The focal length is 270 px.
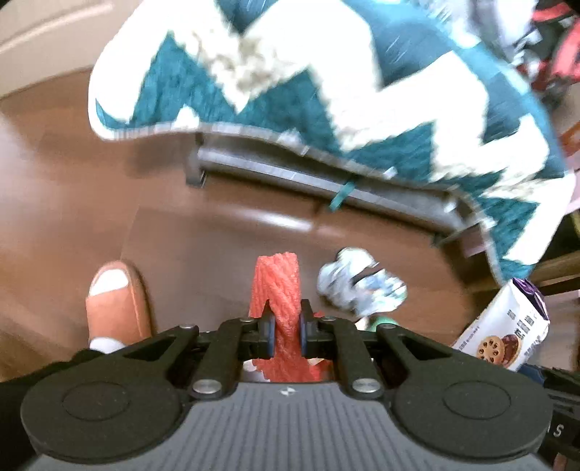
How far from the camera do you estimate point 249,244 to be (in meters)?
0.494

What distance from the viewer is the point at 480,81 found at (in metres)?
0.193

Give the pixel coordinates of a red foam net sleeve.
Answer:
(279,286)

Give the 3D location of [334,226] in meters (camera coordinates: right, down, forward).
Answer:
(0.094, -0.030, 0.540)

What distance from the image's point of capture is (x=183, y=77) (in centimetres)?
23.2

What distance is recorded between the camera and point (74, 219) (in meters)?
0.427

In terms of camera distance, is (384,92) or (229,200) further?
(229,200)

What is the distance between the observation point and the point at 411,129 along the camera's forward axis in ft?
0.844

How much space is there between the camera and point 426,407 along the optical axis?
4.7 centimetres

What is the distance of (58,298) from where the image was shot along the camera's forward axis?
0.380 metres

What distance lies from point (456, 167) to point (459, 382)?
0.329 m

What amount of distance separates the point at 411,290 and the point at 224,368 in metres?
0.556

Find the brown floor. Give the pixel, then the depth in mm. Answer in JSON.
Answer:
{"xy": [73, 202], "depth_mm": 434}

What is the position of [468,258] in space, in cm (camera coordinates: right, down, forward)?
(47.7, 4.2, 60.1)

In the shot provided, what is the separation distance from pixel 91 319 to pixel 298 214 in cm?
42.4

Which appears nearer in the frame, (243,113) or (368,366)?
(368,366)

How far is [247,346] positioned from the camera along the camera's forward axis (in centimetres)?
9.6

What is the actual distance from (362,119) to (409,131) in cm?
5.5
